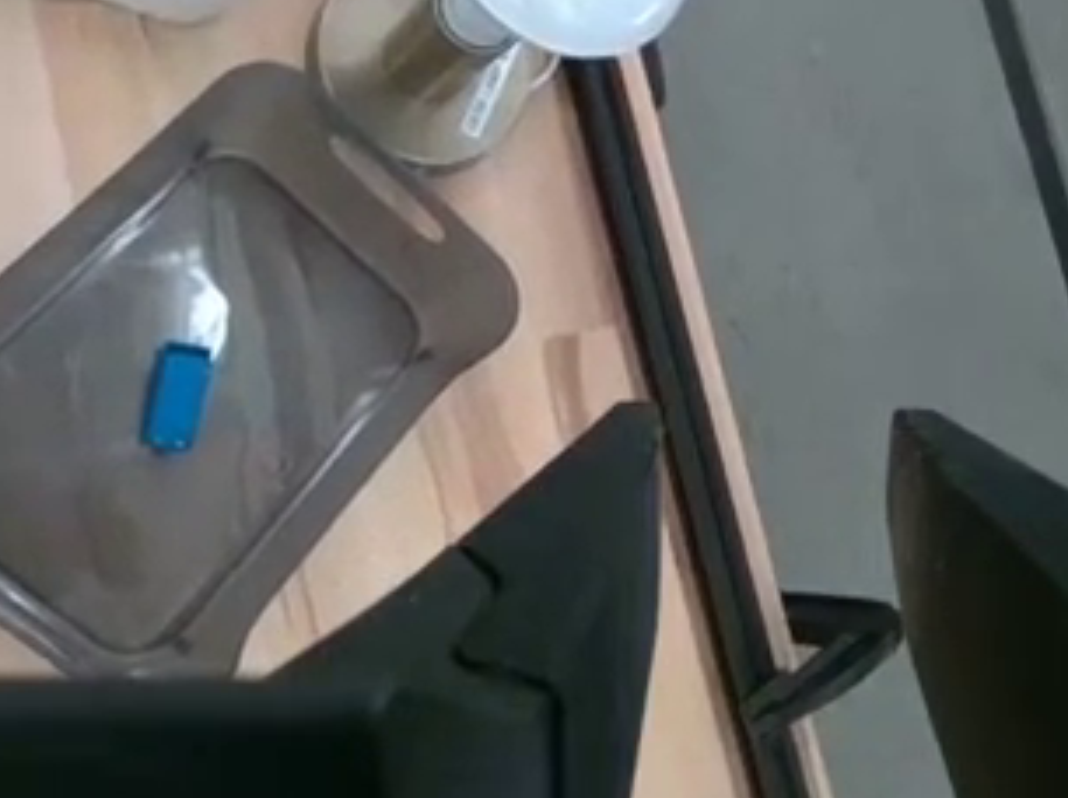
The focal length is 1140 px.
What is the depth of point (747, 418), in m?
1.66
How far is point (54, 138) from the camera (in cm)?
43.8
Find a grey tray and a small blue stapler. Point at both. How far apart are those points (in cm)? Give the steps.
Grey tray: at (8, 516), depth ≈ 40.3 cm
Small blue stapler: at (180, 397), depth ≈ 42.2 cm
Difference across the image ≈ 6.7 cm
Depth difference = 42.2 - 40.3 = 1.9 cm
Distance = √(difference across the image² + depth difference²) = √(6.7² + 1.9²) = 7.0 cm
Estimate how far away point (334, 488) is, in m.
0.45
